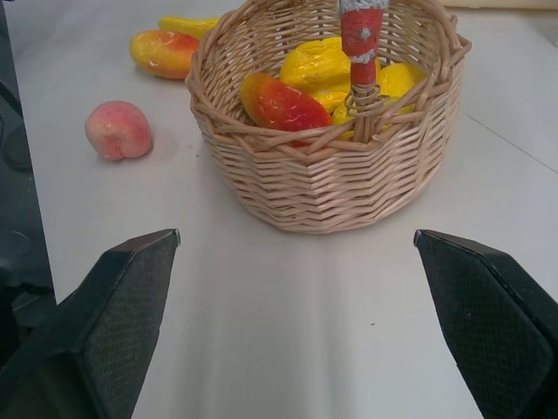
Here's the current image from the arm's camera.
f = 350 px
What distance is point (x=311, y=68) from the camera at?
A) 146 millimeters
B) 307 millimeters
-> B) 307 millimeters
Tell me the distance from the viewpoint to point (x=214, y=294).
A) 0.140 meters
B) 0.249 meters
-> B) 0.249 meters
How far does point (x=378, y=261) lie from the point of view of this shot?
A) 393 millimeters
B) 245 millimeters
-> B) 245 millimeters
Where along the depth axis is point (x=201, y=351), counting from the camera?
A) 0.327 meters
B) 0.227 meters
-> B) 0.227 meters
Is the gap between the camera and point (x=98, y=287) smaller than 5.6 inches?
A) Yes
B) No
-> A) Yes
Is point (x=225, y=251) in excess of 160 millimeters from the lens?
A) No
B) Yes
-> B) Yes
